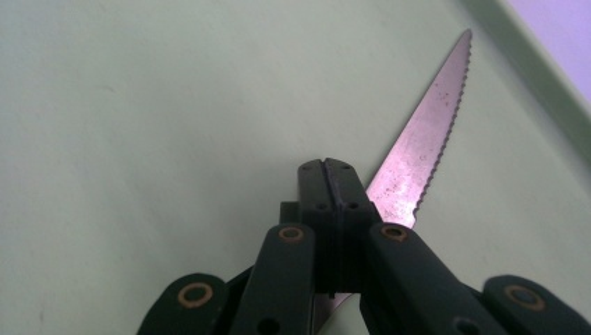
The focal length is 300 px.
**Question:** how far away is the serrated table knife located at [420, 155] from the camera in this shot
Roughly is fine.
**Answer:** 110 mm.

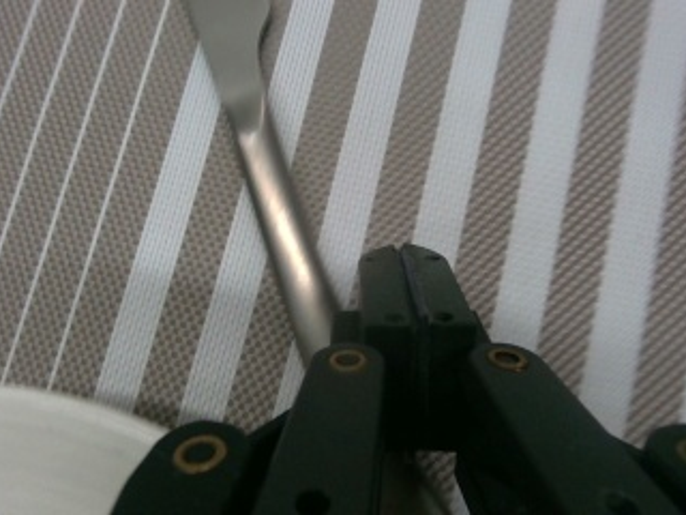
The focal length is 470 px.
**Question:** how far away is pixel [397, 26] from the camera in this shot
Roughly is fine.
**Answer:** 120 mm.

